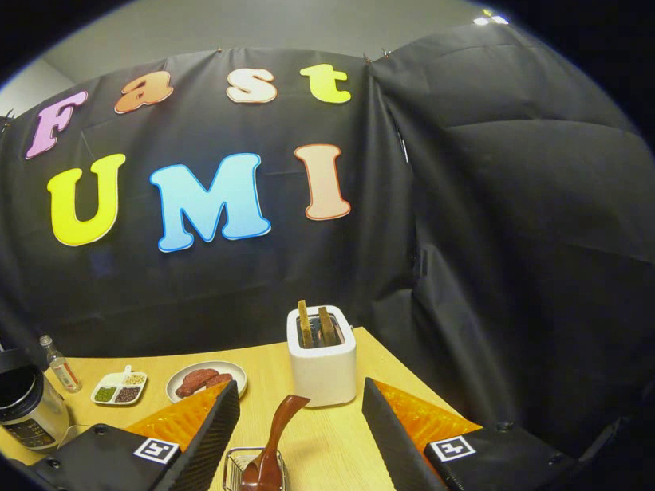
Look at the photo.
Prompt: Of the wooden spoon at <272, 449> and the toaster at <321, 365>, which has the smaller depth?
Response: the wooden spoon

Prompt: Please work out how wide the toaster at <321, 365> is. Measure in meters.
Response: approximately 0.115 meters

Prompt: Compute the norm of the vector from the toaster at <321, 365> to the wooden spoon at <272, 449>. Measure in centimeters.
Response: approximately 19.9 centimeters

